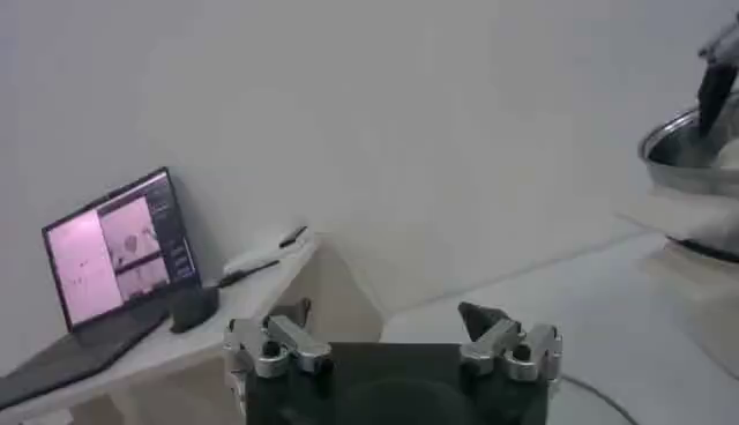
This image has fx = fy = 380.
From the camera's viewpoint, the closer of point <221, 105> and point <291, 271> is point <291, 271>.
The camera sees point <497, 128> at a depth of 64 centimeters.
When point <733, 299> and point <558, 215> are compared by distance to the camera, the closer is point <733, 299>.
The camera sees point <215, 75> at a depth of 71 centimeters.
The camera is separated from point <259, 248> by 75 centimeters.
